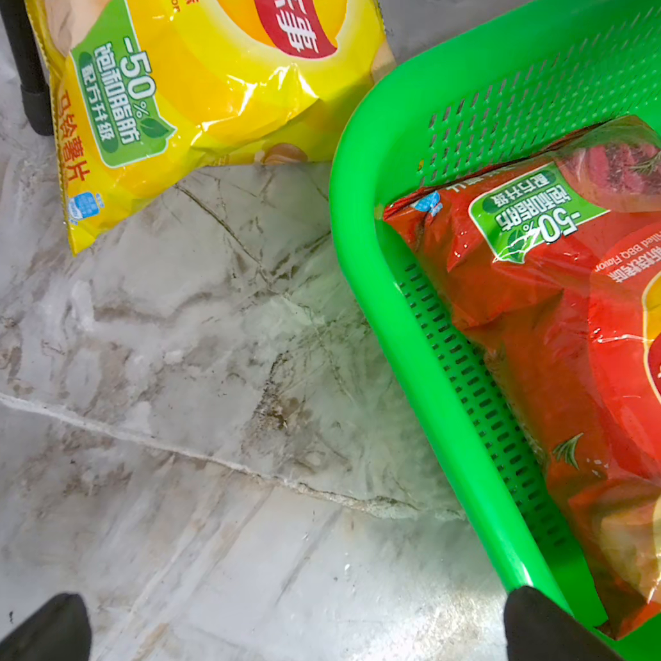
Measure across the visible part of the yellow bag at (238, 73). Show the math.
Real size ~ 16.6 cm
Endpoints: (52, 109), (386, 46)
Size in pixels = sqrt((386 - 52)**2 + (109 - 46)**2) = 340 px
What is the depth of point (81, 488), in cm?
23.4
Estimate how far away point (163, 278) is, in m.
0.255
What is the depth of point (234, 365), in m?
0.247
